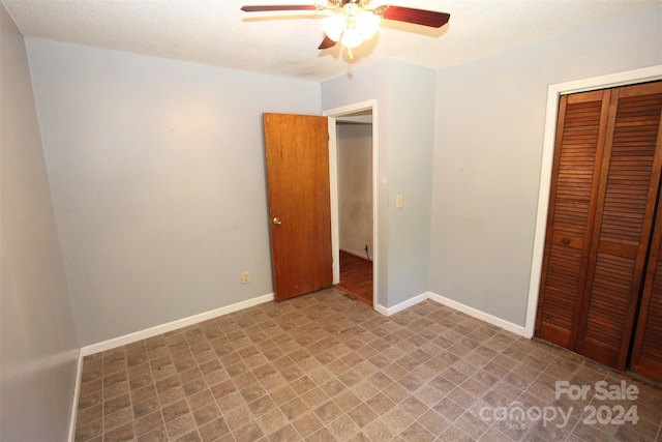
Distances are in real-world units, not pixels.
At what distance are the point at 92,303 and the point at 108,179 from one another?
3.24 ft

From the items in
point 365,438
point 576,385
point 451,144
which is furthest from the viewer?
point 451,144

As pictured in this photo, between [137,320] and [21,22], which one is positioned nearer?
[21,22]

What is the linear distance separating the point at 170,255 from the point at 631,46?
3.61m

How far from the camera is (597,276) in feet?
6.91

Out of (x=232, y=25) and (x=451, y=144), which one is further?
(x=451, y=144)

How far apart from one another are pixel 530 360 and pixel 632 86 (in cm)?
194

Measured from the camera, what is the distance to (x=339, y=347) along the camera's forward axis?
2.44 meters

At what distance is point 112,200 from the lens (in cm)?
234

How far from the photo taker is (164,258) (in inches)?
103

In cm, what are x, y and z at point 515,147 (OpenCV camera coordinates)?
(148, -59, 239)

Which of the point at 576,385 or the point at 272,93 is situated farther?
the point at 272,93

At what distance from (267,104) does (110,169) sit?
1.48 meters

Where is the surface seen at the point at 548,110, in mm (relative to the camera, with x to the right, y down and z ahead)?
(1582, -804, 2170)

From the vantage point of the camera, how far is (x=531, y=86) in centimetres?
225

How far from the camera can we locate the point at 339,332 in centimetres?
264

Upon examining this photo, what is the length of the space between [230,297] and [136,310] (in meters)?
0.80

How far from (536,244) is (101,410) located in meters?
3.23

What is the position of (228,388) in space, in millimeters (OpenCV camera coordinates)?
(-695, 1132, 2018)

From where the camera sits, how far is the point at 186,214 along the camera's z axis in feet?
8.73

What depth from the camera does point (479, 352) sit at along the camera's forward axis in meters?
2.33

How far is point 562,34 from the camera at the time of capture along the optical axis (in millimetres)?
2047

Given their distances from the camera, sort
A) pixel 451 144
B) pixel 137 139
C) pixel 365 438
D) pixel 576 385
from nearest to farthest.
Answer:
pixel 365 438 < pixel 576 385 < pixel 137 139 < pixel 451 144
